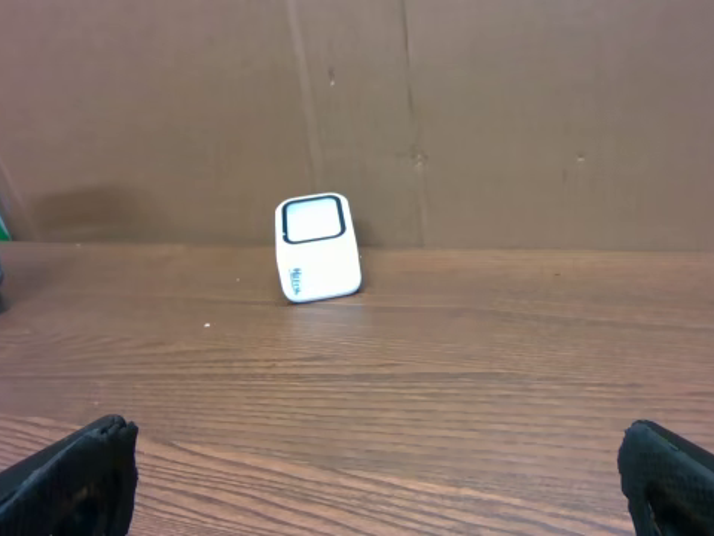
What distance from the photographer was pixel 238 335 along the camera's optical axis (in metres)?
0.507

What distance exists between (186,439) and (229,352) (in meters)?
0.117

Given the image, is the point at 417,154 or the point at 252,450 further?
the point at 417,154

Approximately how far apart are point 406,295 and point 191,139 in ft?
1.341

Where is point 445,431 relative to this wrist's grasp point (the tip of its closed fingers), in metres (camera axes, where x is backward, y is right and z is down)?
(-0.250, 0.058, 0.083)

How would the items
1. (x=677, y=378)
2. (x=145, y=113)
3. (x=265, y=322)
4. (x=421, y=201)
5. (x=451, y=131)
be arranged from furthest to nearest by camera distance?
(x=145, y=113) > (x=421, y=201) > (x=451, y=131) > (x=265, y=322) > (x=677, y=378)

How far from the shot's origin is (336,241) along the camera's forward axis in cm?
54.3

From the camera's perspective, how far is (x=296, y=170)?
2.220ft

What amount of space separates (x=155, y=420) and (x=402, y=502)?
0.726ft

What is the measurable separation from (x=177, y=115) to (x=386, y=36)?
330 millimetres

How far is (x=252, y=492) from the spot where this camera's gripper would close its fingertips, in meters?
0.266

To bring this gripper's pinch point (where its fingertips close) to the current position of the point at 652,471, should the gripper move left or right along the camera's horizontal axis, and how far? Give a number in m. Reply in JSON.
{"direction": "right", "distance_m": 0.045}

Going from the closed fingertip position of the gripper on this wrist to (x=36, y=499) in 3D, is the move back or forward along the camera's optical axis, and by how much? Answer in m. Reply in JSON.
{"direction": "back", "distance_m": 0.023}

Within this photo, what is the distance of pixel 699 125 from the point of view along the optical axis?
0.483m

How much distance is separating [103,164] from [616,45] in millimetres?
748

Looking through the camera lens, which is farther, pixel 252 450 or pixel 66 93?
pixel 66 93

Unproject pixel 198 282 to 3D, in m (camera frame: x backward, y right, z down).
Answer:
(-0.647, -0.206, 0.018)

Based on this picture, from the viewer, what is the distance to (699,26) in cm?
44.7

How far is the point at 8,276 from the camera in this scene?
76.6 cm

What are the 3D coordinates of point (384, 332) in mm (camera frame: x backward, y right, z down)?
(-474, 28, 63)

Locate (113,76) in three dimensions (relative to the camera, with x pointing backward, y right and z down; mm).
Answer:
(-717, -350, -277)

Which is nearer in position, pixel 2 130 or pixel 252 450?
pixel 252 450

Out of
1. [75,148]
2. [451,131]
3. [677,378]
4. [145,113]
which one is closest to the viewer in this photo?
[677,378]

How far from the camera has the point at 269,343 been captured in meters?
0.487

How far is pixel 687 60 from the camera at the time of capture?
46.2 centimetres

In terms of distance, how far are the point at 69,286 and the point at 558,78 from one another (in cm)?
68.8

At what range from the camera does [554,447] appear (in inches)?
12.44
